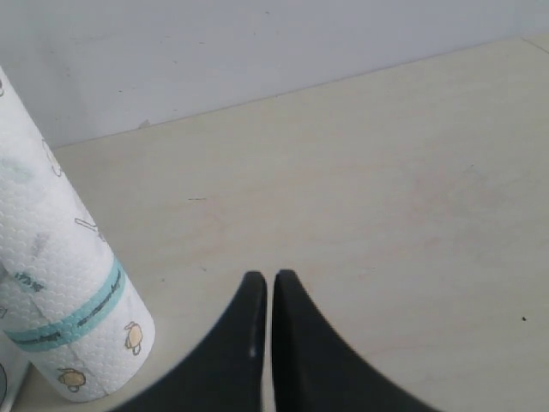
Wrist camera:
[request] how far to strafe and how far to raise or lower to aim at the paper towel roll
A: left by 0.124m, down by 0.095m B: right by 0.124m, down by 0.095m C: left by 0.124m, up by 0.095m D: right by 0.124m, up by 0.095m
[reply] A
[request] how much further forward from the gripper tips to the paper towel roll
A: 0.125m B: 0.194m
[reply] A
